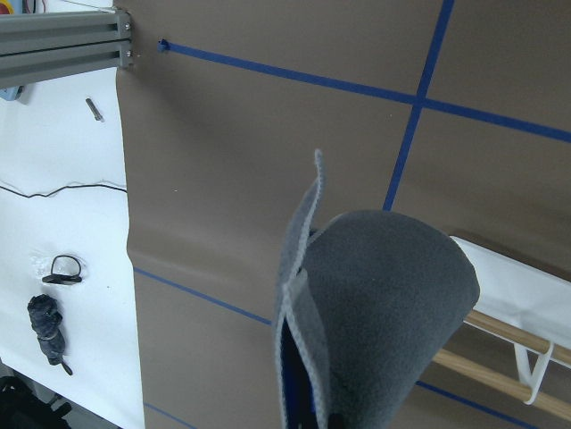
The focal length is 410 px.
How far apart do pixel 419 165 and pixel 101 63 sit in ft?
1.32

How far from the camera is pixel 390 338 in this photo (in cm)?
18.1

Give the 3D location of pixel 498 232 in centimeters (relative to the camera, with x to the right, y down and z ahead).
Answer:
(24.3, 2.3, 47.4)

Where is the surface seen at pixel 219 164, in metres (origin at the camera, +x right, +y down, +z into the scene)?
(-0.095, -0.068, 0.579)

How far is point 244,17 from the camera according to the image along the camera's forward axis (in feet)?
1.56

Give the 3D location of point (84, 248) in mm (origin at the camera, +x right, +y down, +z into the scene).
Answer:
(-467, 80, 952)

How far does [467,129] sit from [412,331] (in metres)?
0.32

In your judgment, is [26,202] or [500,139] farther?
[26,202]

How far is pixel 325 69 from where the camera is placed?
466 mm

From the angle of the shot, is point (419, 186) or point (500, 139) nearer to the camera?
point (500, 139)

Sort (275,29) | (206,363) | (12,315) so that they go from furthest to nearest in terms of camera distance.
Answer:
(12,315), (206,363), (275,29)

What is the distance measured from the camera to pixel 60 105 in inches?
30.86

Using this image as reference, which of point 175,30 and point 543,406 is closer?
point 543,406

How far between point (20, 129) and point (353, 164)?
28.86 inches

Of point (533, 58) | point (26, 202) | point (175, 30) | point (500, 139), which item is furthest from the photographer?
point (26, 202)

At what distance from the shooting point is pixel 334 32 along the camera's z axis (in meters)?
0.45

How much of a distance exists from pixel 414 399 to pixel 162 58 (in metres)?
0.61

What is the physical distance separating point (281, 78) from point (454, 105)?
0.645 feet

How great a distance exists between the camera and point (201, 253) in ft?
2.20

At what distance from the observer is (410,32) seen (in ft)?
1.37

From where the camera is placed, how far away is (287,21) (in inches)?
18.05

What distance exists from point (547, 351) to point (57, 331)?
117.7 cm

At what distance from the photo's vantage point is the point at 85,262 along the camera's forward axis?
97.5 cm
